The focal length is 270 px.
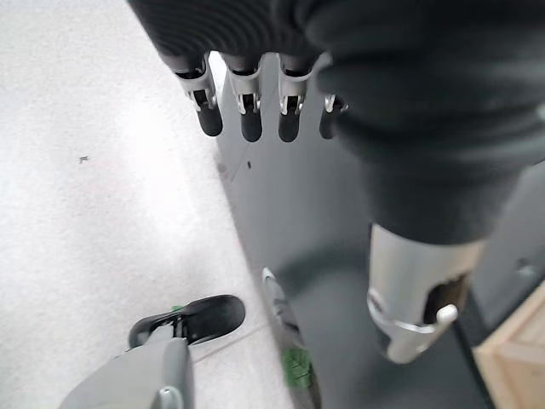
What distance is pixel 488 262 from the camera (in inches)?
5.34

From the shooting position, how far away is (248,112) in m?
0.176

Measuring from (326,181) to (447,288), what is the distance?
0.159 meters

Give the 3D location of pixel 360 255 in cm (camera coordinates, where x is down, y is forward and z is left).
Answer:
(2.7, 20.6, -6.4)

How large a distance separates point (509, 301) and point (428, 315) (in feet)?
0.280

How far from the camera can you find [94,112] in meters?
0.531

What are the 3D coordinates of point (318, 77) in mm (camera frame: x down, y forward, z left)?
(-35, 66, -10)

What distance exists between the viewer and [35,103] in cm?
50.0

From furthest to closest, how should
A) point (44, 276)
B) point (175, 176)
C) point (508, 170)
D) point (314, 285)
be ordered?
point (175, 176)
point (44, 276)
point (314, 285)
point (508, 170)

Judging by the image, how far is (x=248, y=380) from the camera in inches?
18.85

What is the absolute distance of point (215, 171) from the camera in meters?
0.577

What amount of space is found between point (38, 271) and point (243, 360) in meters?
0.372

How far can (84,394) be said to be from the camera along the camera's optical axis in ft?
0.579

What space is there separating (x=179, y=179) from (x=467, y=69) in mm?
560

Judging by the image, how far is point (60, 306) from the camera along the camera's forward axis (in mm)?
426

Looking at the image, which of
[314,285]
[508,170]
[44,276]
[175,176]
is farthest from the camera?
[175,176]

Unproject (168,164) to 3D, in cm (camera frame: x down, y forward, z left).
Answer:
(-11.4, 54.9, 22.6)

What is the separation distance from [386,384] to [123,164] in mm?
550

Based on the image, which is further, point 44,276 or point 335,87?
point 44,276

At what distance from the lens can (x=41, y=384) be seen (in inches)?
15.38

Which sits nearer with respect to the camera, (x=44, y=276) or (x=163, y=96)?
(x=44, y=276)

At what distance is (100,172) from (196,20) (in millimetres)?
540

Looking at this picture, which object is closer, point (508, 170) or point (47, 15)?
point (508, 170)
